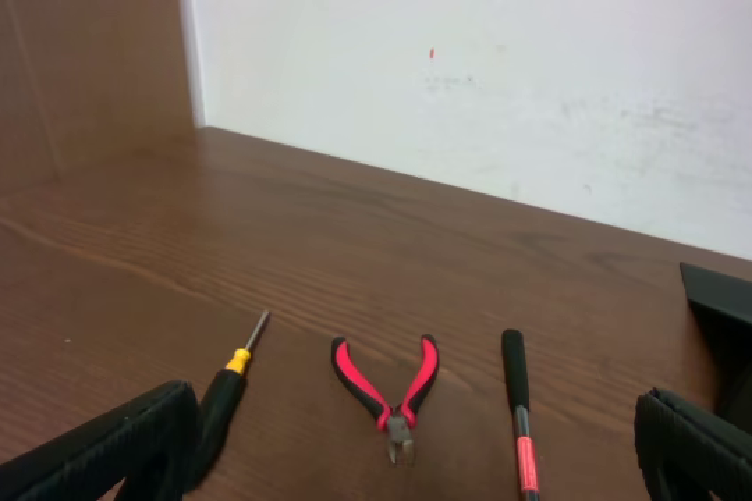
How deep is the screwdriver at <224, 394> relative to the fingertips, in the gripper's pointing direction? (in cm) Answer in JSON.
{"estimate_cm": 14.2}

How far do the arm's fingertips sit from the pliers? (in cm) Answer in JSON.
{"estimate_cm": 20.2}

Would the gripper have to move left or right to meet the screwdriver at <224, 394>? Answer in JSON.
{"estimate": "left"}

